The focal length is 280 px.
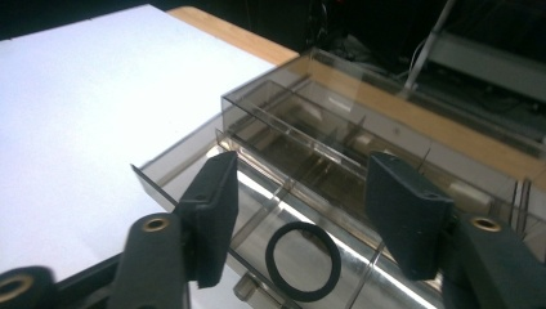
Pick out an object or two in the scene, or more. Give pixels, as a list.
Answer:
- open drawer (283, 213)

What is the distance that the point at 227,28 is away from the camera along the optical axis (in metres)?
0.585

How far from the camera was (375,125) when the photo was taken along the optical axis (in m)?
0.281

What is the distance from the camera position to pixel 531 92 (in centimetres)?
129.8

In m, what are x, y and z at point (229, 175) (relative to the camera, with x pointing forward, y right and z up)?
(0.085, -0.013, -0.007)

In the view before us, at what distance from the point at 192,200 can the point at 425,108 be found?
0.242 m

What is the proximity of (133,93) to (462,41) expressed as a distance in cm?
160.3

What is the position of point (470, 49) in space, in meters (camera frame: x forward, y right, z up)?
(1.371, 0.978, 0.517)

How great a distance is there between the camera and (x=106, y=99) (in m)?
0.365

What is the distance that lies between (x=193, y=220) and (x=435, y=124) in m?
0.247

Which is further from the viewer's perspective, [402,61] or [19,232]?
[402,61]

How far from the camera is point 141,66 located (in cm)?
43.0

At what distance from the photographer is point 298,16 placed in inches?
69.53

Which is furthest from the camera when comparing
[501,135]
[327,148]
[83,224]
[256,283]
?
[83,224]

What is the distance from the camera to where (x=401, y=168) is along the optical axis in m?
0.086

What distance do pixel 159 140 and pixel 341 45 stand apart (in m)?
2.109

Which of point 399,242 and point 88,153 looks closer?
point 399,242

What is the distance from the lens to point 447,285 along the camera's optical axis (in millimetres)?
68
